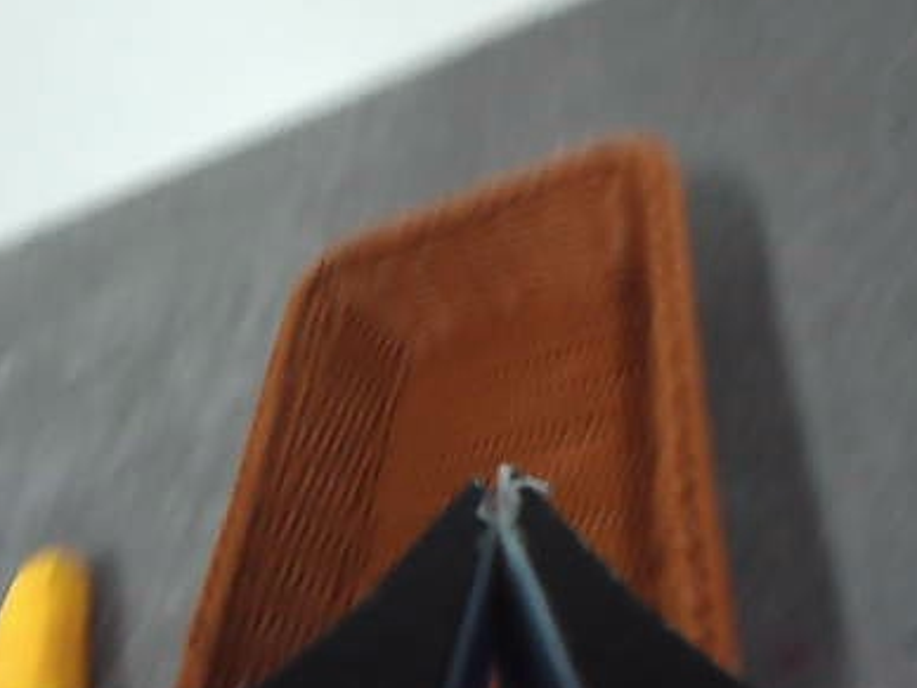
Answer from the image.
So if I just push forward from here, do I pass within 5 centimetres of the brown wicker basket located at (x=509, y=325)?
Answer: No.
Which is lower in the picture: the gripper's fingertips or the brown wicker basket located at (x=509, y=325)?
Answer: The gripper's fingertips.
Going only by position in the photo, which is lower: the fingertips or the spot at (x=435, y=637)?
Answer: The spot at (x=435, y=637).
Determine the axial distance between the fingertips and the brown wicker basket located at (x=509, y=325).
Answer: 34.0 centimetres.
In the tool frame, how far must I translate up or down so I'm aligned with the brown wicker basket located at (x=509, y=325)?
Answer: Down: 11.7 centimetres.
